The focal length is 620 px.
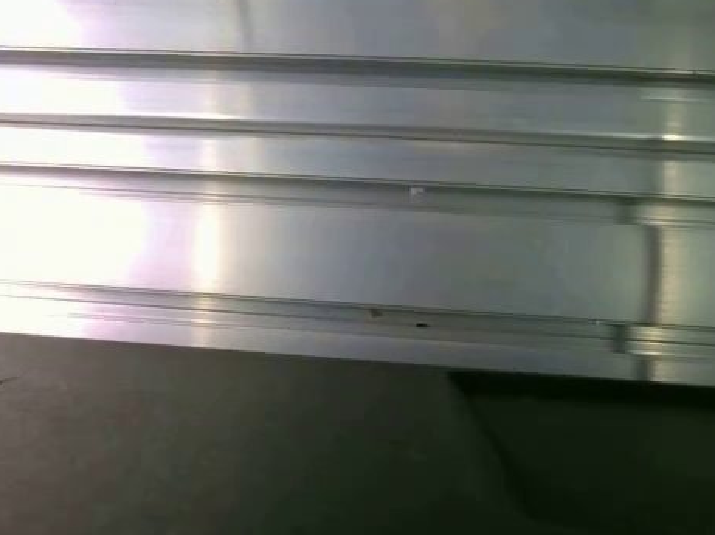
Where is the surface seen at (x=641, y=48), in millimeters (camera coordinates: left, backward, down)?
(-91, -194, -70)

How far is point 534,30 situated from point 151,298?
159 mm

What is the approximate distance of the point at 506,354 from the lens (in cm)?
20.9

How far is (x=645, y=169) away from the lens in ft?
0.645

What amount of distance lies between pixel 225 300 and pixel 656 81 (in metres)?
0.161

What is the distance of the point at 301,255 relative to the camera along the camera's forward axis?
212mm

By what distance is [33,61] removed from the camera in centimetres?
22.0

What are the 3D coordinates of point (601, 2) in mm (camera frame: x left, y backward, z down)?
(-78, -195, -85)

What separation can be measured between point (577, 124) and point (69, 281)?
0.182m

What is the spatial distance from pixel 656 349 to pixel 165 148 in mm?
180

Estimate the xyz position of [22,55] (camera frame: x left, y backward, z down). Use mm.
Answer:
(116, -221, -74)

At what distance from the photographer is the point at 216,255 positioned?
0.217m

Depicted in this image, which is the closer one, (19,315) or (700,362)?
(700,362)

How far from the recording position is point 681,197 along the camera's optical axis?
196 mm

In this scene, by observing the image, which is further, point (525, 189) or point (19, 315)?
point (19, 315)

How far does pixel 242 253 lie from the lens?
216mm

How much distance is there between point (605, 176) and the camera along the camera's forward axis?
19.8cm

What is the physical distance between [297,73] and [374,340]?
94 millimetres

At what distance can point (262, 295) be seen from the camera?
8.48 inches

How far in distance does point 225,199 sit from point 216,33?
0.182ft
